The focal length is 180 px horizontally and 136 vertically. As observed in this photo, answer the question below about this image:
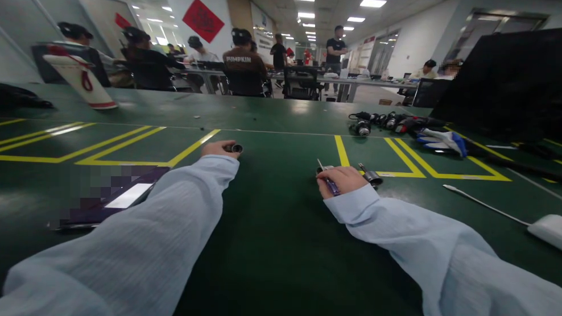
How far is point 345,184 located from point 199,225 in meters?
0.21

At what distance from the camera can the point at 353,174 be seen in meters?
0.25

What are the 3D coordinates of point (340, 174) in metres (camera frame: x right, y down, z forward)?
(0.090, 0.033, 0.253)

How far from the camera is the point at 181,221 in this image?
0.24 meters

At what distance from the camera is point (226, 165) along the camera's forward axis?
1.128ft

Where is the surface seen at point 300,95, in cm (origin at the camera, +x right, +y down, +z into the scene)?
(29.3, -114.0, 253.3)

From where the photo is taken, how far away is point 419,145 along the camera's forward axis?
505 mm

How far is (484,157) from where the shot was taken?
430 mm

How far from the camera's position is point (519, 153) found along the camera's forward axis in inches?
17.21

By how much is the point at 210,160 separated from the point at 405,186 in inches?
15.24

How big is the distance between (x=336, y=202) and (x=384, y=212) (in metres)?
0.06

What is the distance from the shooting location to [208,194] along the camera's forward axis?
0.29 metres

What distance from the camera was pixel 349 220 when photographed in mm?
221

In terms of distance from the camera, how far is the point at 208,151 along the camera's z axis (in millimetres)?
393

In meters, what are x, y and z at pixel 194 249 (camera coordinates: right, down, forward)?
(-0.099, 0.144, 0.221)
